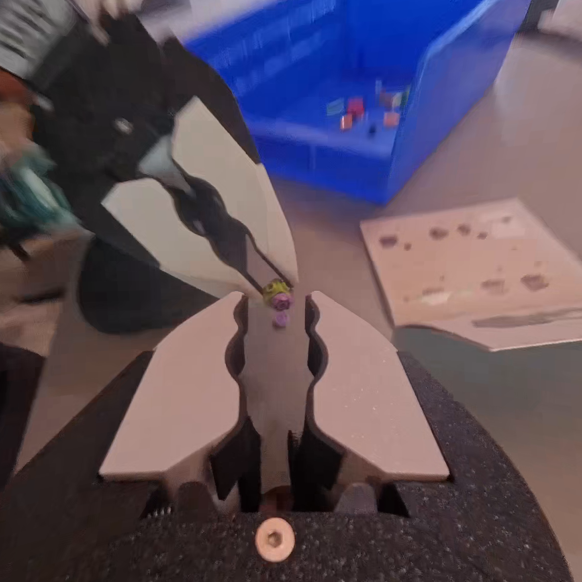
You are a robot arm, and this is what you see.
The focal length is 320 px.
Does the spot at pixel (x=248, y=334) appear deeper in the image than the spot at pixel (x=366, y=430)? Format: JSON
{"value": true}
Does the spot at pixel (x=424, y=74) appear deeper in the image than the spot at pixel (x=284, y=472)? Format: JSON
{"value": true}
Does the spot at pixel (x=416, y=477) appear deeper in the image than the spot at pixel (x=259, y=14)? Format: JSON
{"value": false}
